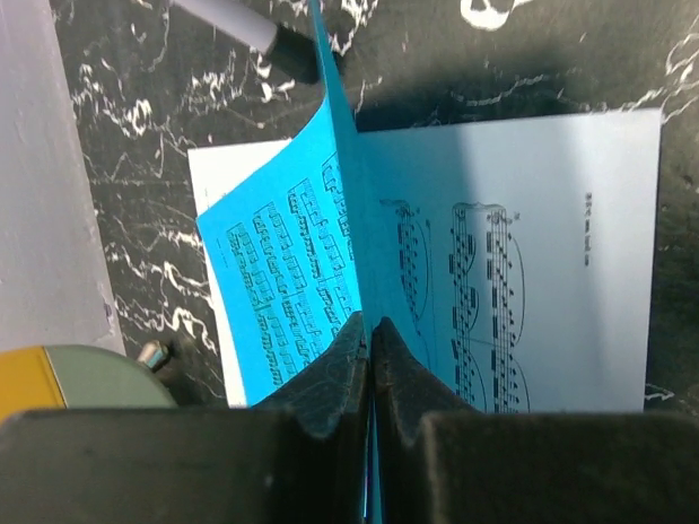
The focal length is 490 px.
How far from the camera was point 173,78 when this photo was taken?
13.33 inches

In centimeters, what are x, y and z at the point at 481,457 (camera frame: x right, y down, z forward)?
(0.8, 1.2, 3.0)

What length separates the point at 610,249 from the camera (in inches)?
5.84

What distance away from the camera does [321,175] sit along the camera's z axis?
0.777ft

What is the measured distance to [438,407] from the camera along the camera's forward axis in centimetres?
7.8

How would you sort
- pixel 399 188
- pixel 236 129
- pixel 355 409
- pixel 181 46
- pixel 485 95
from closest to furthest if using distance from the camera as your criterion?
pixel 355 409 → pixel 485 95 → pixel 399 188 → pixel 236 129 → pixel 181 46

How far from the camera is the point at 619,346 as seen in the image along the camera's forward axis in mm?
153

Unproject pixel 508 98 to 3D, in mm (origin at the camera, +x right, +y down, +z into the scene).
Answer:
(54, -55, 163)

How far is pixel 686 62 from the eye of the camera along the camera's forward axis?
123mm

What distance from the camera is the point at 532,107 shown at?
15.7cm

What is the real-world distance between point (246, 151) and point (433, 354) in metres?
0.163

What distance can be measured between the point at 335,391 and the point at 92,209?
54.6 centimetres

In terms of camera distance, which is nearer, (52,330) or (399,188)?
(399,188)

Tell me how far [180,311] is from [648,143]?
0.379 meters

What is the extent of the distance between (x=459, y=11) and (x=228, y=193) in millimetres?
186

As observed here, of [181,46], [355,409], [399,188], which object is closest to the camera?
[355,409]

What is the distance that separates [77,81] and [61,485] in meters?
0.556

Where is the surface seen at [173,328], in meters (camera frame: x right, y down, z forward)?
(-0.157, 0.059, 0.448)

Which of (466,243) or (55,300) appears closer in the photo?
(466,243)

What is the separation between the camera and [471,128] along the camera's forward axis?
0.176 metres

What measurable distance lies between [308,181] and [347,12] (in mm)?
78

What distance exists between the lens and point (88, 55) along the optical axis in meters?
0.453

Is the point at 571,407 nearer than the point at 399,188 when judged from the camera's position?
Yes
